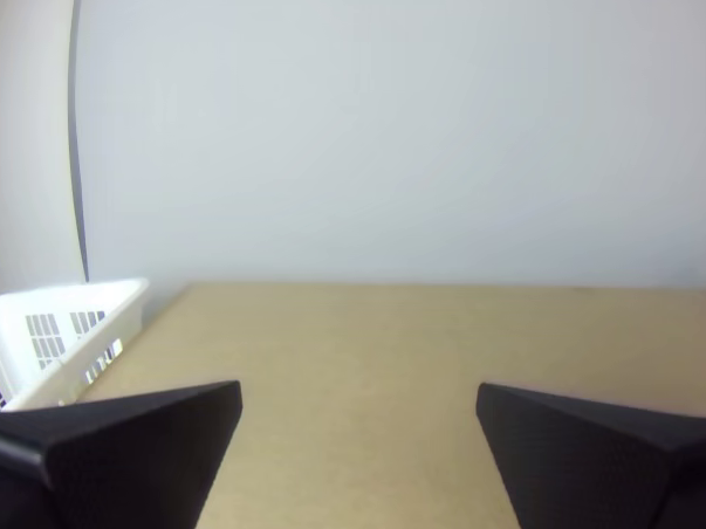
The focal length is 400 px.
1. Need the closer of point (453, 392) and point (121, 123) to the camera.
Closer: point (453, 392)
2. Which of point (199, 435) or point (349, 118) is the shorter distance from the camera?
The nearer one is point (199, 435).
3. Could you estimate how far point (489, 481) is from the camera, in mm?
216mm or so.
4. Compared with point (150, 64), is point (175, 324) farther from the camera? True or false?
false
